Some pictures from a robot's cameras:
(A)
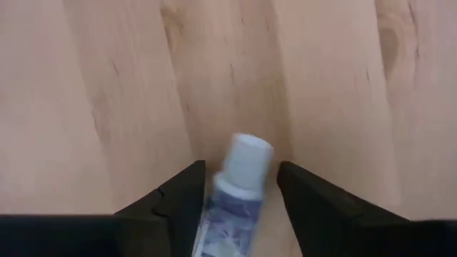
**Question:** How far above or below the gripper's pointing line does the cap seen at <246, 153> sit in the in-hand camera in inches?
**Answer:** Moving 0.6 in up aligns it.

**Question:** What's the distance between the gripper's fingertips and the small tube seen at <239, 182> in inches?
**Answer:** My estimate: 0.8 in.

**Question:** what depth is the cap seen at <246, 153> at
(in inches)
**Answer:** Around 3.5 in.

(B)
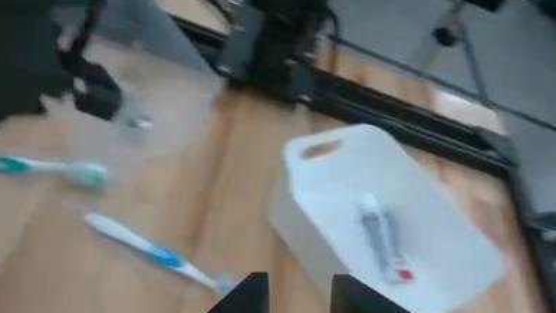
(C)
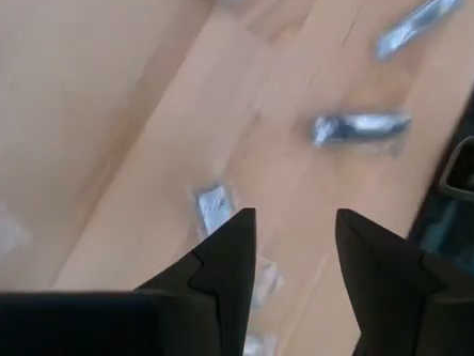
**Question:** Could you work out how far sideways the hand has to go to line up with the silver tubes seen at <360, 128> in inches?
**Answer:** Probably 1.9 in right.

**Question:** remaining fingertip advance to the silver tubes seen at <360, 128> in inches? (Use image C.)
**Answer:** 4.4 in from the fingertips.

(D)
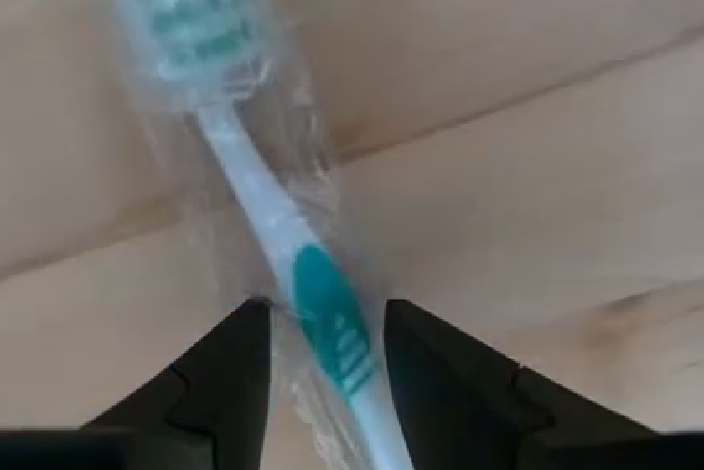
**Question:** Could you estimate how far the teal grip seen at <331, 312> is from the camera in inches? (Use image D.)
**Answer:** I'd say 4.5 in.

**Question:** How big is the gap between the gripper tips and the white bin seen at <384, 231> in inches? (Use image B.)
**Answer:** Roughly 15.2 in.

